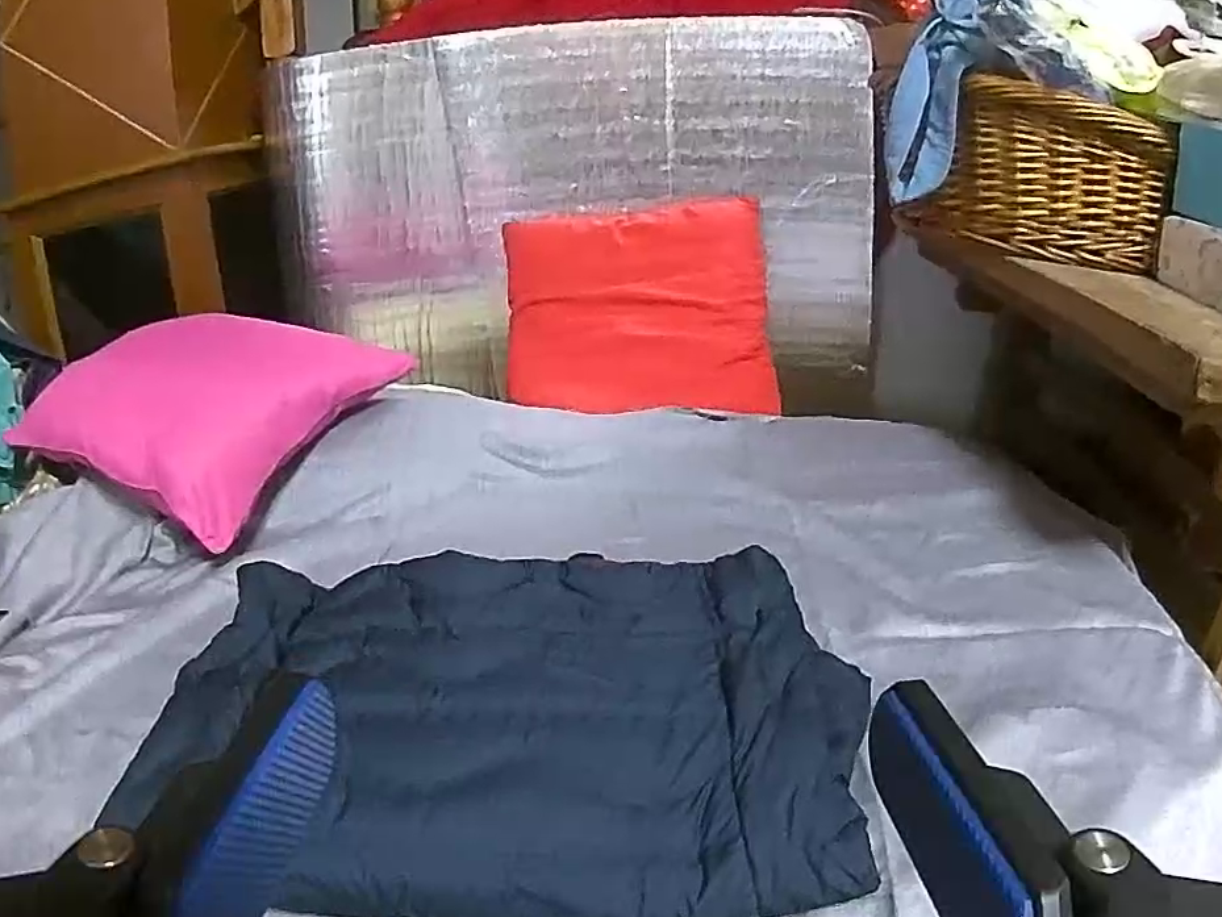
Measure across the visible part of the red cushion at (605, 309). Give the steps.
Actual span ~ 37.6 cm
Edge pixels: (511, 312), (766, 305)
Span in pixels = sqrt((766 - 511)**2 + (312 - 305)**2) = 255 px
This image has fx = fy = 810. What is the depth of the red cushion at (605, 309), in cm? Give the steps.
Distance = focal length * actual span / span in pixels = 810 * 37.6 / 255 = 119.4 cm
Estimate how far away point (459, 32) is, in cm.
110.2
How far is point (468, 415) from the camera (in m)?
1.005
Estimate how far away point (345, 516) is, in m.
0.848
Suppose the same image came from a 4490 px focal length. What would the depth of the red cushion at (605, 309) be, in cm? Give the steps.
Distance = focal length * actual span / span in pixels = 4490 * 37.6 / 255 = 662.1 cm
